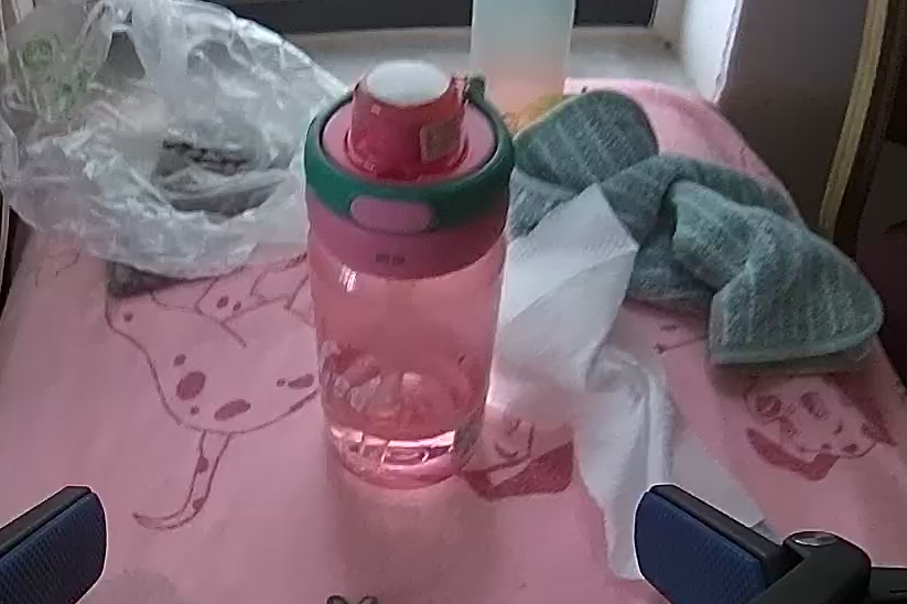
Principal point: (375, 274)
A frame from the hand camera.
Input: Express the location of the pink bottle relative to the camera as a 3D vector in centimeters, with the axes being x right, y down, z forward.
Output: (0.9, -3.9, 26.4)
